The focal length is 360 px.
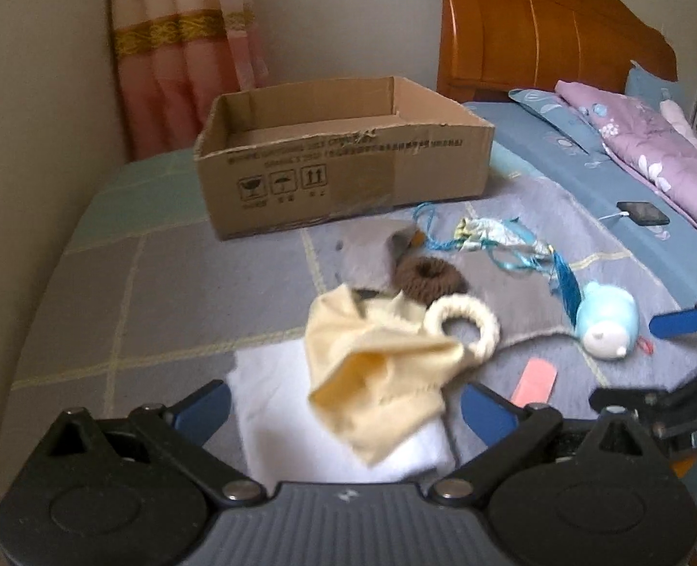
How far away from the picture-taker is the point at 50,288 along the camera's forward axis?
0.252 m

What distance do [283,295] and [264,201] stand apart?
0.273ft

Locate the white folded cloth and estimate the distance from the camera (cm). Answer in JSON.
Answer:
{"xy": [274, 408], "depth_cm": 17.3}

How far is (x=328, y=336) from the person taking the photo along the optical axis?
190mm

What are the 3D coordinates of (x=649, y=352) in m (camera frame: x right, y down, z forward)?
(0.216, 0.047, 0.188)

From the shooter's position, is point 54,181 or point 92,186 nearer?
point 54,181

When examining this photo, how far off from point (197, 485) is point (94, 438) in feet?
0.103

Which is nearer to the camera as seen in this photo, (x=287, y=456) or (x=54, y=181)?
(x=287, y=456)

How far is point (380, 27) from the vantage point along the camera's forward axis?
991mm

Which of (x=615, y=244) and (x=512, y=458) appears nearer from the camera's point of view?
(x=512, y=458)

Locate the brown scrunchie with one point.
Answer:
[428, 277]

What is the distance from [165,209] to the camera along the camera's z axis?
1.096 feet

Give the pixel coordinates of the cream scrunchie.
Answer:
[463, 328]

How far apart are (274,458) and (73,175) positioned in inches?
17.97

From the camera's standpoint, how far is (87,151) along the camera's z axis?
0.413 meters

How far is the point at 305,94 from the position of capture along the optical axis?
448 mm

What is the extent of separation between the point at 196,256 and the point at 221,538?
261 mm

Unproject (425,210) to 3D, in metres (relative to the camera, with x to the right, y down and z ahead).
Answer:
(0.070, -0.066, 0.321)

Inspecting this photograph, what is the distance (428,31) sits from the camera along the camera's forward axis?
1.026 meters

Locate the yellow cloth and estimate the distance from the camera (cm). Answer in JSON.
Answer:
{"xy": [376, 385], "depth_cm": 16.7}

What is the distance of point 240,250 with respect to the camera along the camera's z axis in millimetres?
280
